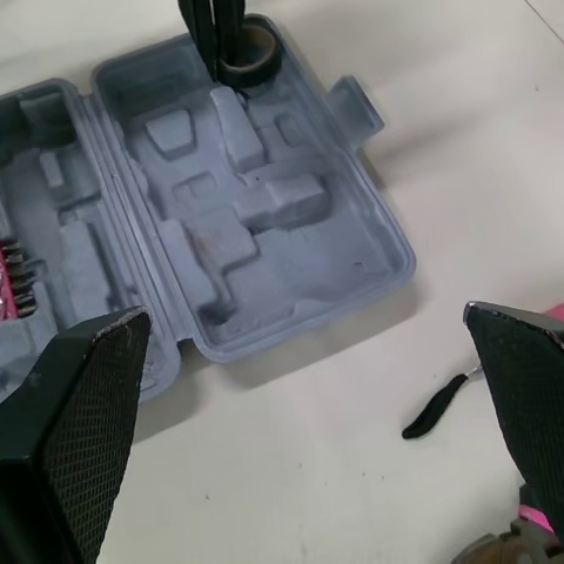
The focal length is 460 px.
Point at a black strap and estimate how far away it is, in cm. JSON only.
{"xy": [440, 402], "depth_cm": 22.7}
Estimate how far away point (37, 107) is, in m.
0.27
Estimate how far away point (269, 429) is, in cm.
22.3
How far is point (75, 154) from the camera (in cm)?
27.2
